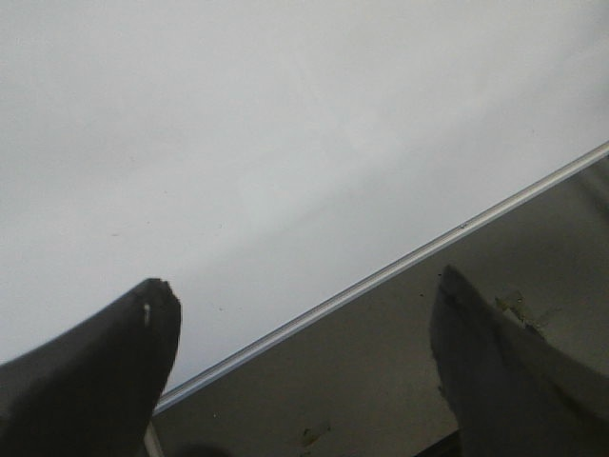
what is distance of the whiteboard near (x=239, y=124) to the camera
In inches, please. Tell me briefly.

The camera sees the whiteboard near (x=239, y=124) at a depth of 13.0 in.

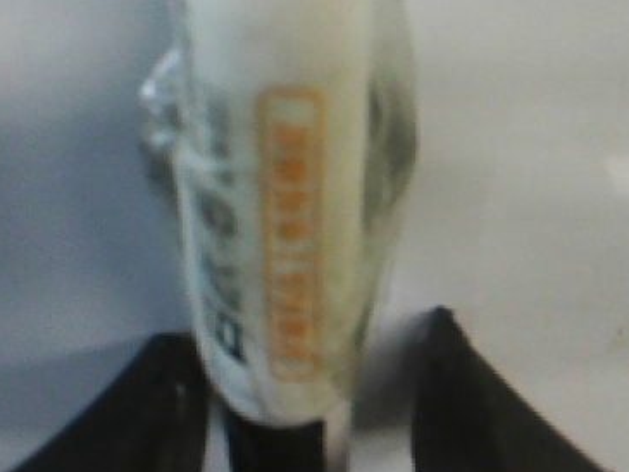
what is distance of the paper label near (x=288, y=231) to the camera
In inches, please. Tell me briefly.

The camera sees the paper label near (x=288, y=231) at a depth of 3.4 in.

